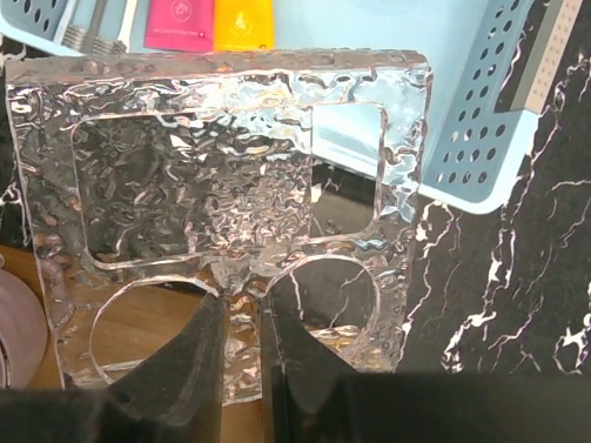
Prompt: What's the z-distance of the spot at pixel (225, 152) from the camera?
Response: 12.2 centimetres.

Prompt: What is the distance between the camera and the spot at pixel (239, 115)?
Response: 12.0 centimetres.

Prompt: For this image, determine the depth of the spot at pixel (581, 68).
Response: 39.9 centimetres.

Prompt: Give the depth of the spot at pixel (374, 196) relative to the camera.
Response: 14.0 centimetres.

